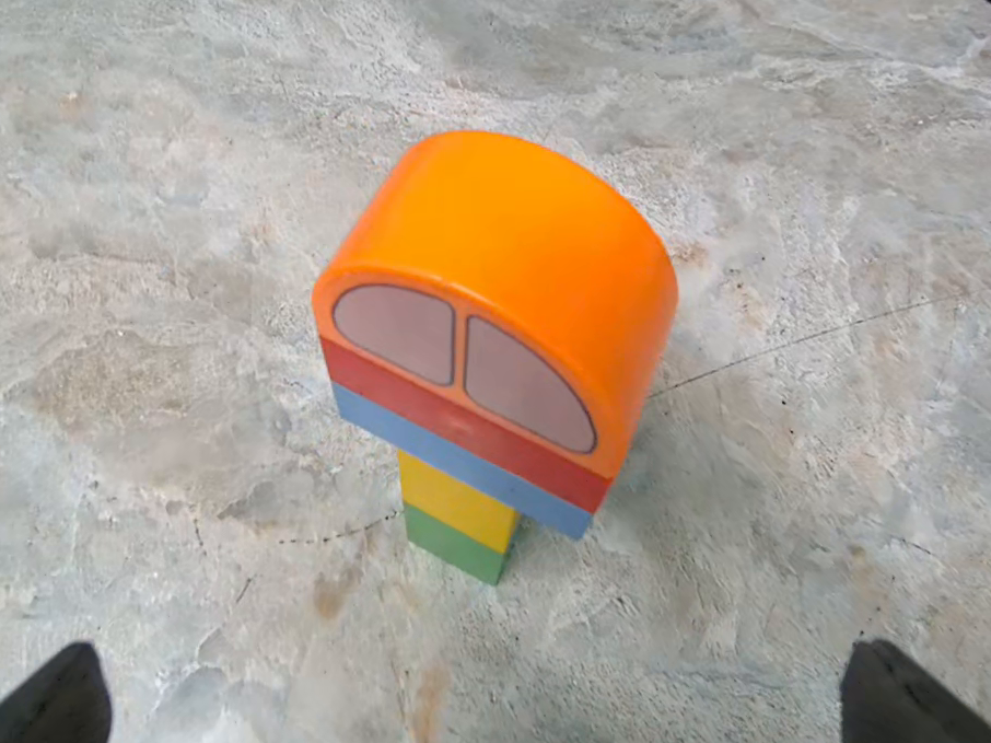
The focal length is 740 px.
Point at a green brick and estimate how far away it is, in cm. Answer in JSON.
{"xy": [434, 536], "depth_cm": 22.5}
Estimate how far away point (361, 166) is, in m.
0.323
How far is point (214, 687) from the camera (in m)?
0.217
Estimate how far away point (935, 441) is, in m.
0.266
